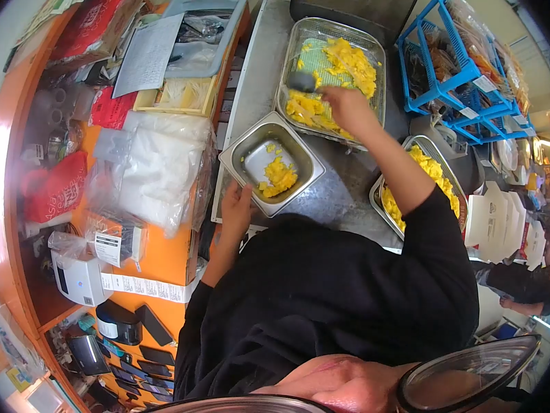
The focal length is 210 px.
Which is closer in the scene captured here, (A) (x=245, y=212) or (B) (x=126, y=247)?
(A) (x=245, y=212)

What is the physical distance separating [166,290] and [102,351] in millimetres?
672

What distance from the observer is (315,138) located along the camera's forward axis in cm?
51.1

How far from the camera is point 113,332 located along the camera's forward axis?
0.50 meters

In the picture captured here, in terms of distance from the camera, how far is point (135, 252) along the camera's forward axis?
52.0cm

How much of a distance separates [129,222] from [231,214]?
34.2cm

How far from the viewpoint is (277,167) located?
51.6cm

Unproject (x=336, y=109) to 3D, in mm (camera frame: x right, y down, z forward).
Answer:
(109, -167, 331)

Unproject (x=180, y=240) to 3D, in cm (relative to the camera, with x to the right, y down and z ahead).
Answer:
(-26.8, 9.7, 55.7)

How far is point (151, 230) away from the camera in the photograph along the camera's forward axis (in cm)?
55.7

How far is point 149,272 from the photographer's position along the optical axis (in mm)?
561

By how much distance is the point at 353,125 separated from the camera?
1.057 ft

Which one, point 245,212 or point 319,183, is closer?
point 245,212

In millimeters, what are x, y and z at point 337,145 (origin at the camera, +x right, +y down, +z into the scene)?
(162, -156, 518)

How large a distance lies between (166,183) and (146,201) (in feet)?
0.25

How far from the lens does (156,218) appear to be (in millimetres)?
503

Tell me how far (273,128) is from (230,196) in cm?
18.4

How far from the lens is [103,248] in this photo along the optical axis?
0.42 metres

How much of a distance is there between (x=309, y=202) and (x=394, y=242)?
29.0 centimetres

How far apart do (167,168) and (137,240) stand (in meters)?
0.23
